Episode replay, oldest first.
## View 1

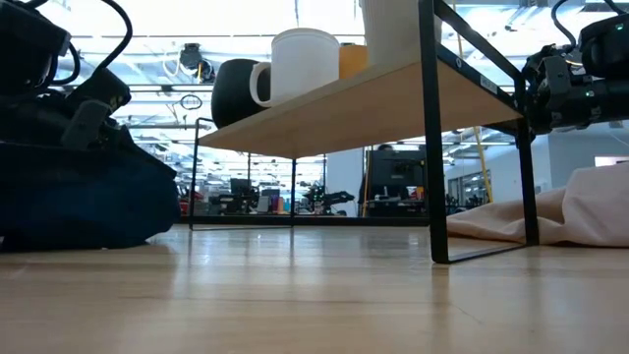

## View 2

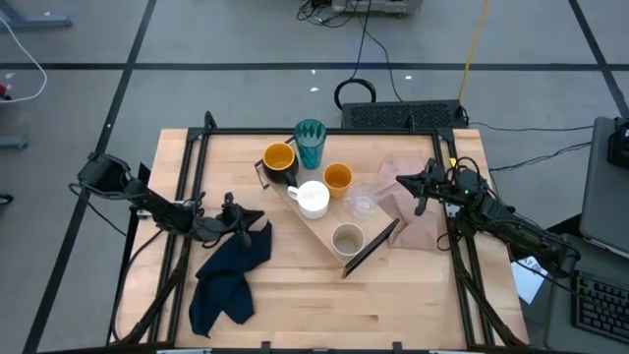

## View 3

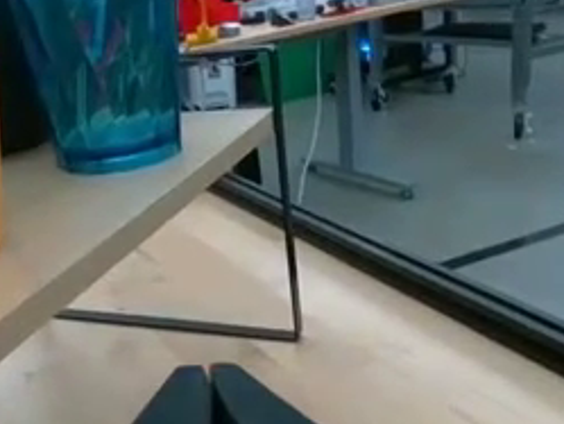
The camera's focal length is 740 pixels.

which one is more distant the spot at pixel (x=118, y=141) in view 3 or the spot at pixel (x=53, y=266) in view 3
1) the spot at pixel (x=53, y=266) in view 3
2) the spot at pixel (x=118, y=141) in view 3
2
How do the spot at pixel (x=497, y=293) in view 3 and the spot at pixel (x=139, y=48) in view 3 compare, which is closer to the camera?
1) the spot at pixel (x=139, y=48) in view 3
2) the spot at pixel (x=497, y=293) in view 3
1
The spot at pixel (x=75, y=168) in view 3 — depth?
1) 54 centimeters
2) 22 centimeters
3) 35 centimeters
3
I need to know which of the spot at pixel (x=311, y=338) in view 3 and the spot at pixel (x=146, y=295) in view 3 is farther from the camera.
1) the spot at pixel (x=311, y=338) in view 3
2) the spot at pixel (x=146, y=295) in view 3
2
